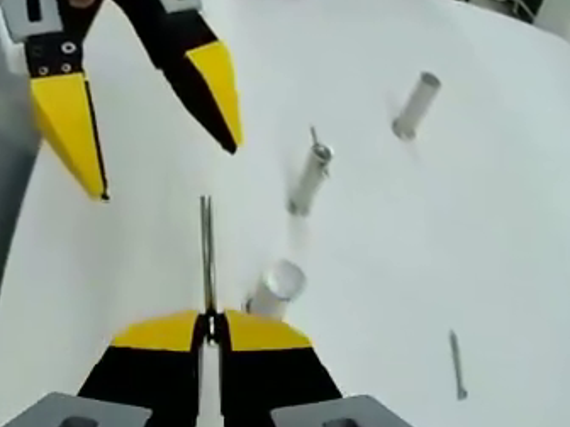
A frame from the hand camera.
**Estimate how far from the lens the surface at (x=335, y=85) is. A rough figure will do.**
Approximately 340 millimetres

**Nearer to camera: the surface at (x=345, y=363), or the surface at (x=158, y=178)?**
The surface at (x=345, y=363)

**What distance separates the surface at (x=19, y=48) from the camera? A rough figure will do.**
Approximately 97 millimetres

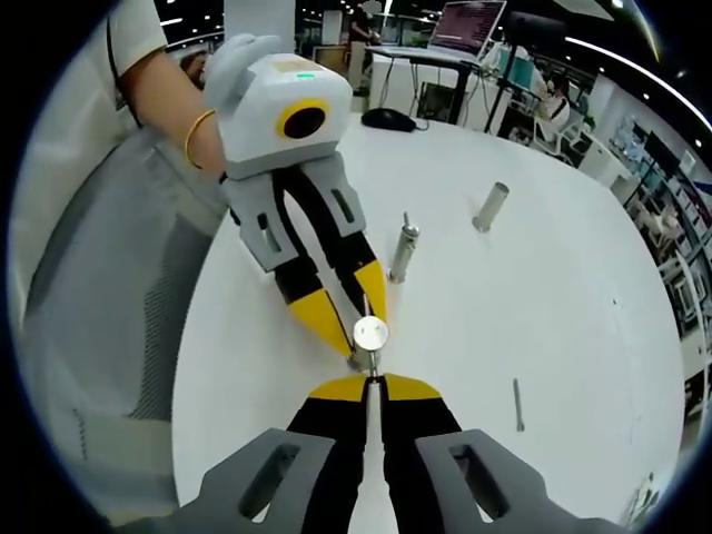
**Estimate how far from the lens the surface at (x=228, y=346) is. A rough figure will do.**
Approximately 169 millimetres

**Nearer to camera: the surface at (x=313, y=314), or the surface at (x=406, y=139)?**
The surface at (x=313, y=314)

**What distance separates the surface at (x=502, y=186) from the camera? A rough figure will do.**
Approximately 218 millimetres

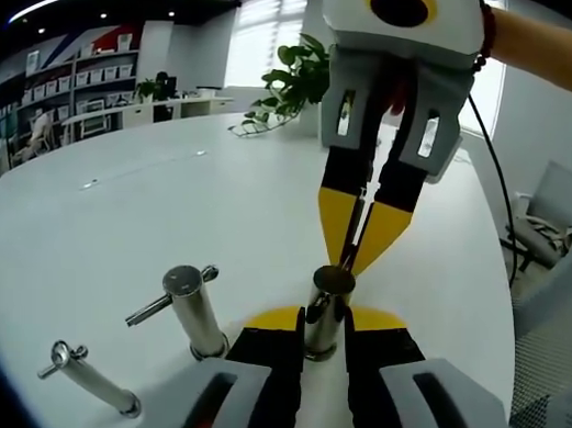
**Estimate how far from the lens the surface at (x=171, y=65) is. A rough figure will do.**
Approximately 3849 millimetres

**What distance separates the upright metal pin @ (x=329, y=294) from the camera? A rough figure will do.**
Approximately 99 millimetres

